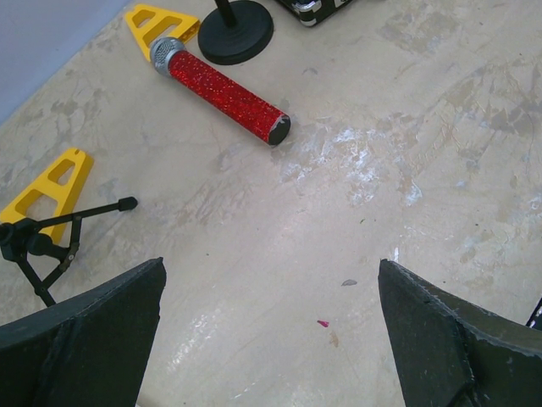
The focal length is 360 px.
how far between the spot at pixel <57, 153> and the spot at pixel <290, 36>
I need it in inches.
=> roughly 14.2 inches
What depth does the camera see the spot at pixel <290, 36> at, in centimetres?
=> roughly 49.5 centimetres
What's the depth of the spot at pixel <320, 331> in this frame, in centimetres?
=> roughly 33.6 centimetres
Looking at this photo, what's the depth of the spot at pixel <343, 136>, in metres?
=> roughly 0.411 metres
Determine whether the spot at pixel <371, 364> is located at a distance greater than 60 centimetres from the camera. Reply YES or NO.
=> NO
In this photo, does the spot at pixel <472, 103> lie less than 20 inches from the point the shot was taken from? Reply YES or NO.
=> YES
